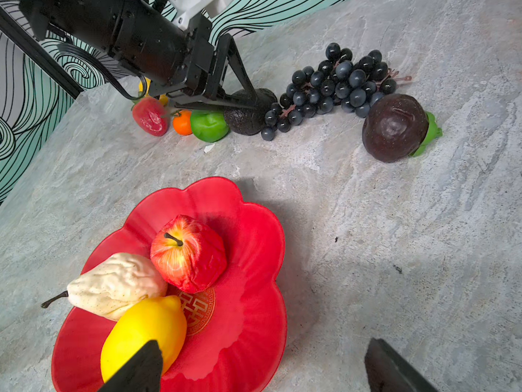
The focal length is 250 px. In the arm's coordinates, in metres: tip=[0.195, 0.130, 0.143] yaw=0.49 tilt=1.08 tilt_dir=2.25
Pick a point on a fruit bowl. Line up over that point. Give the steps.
Fruit bowl: pixel (255, 231)
Going straight down, the gripper lands at: (316, 368)
Offset right in the image ≈ -0.044 m
Offset up in the image ≈ 0.114 m
Image right, in the arm's axes = (cos(yaw), sin(yaw)) = (cos(0.49), sin(0.49)) = (0.882, 0.471)
Image up, in the arm's axes = (-sin(yaw), cos(yaw)) = (-0.471, 0.882)
Move = offset right * image right + offset up * image up = -0.044 * (0.882, 0.471) + 0.114 * (-0.471, 0.882) = (-0.093, 0.080) m
New position = tip + move = (0.195, 0.130) + (-0.093, 0.080) = (0.102, 0.210) m
Length of the move = sqrt((-0.093)^2 + 0.080^2) = 0.123 m
Lined up to begin with (within 0.02 m)? 0.123 >= 0.02, so no
